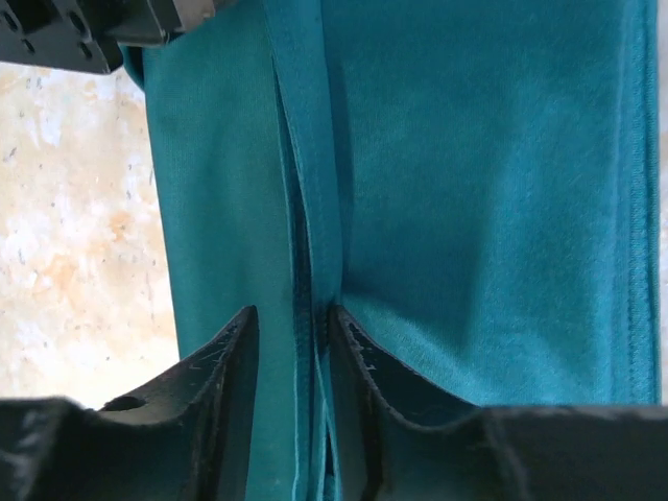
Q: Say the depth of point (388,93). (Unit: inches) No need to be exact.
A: 5 inches.
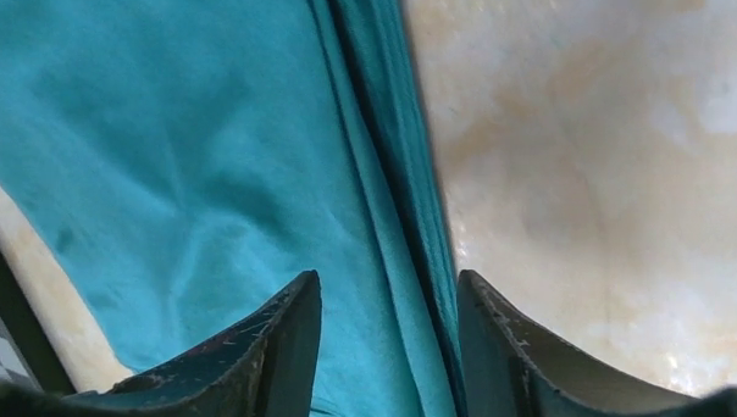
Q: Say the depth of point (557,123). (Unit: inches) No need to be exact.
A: 5 inches.
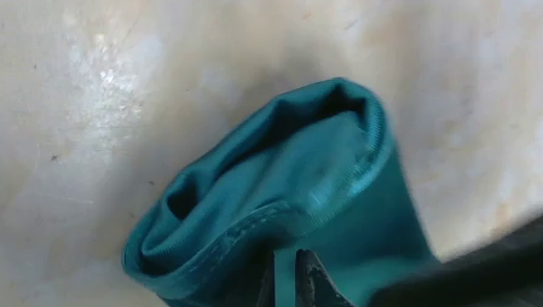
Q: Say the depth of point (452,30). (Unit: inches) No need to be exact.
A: 8 inches.
